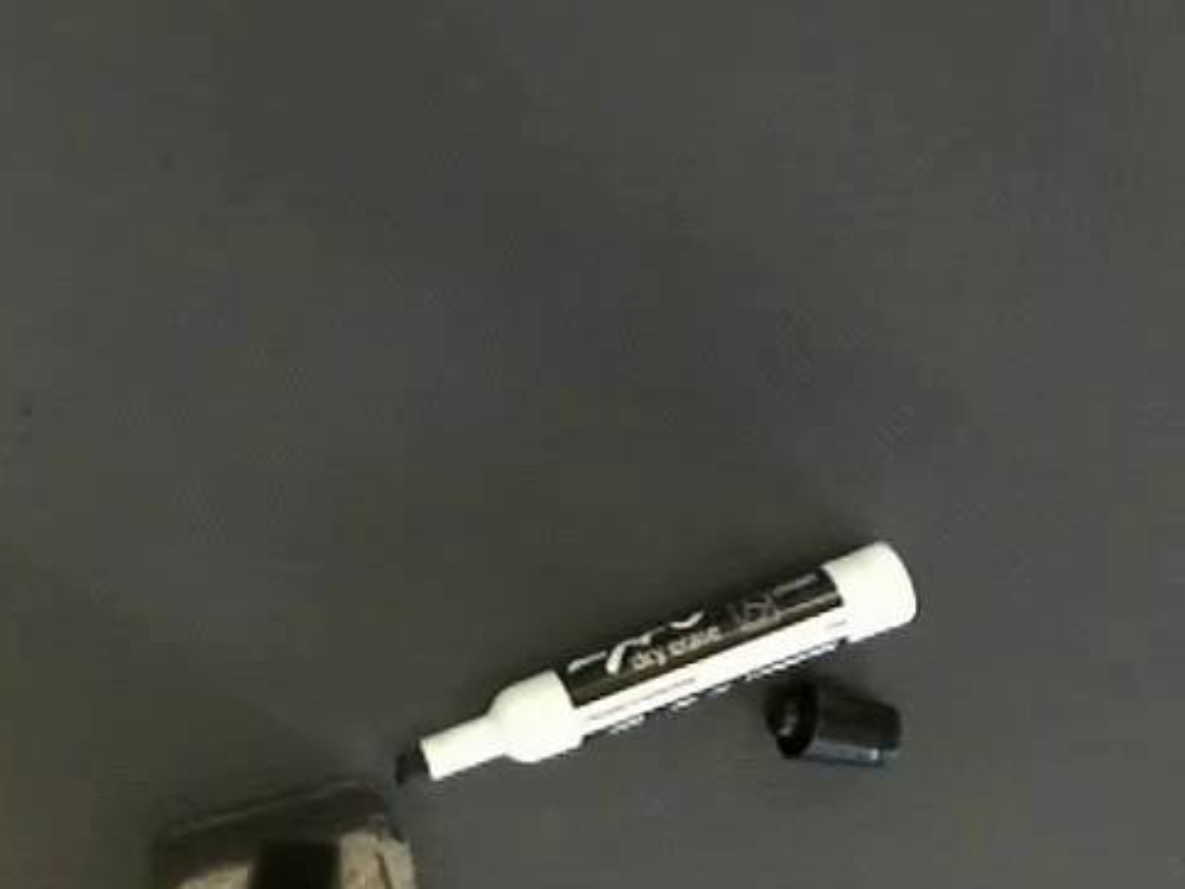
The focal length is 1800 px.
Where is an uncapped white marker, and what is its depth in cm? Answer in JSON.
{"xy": [667, 674], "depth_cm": 38.7}
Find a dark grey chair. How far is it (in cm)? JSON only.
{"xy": [483, 253], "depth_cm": 35.5}
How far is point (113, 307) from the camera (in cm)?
34.0
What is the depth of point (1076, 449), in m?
0.406
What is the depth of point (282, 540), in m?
0.363
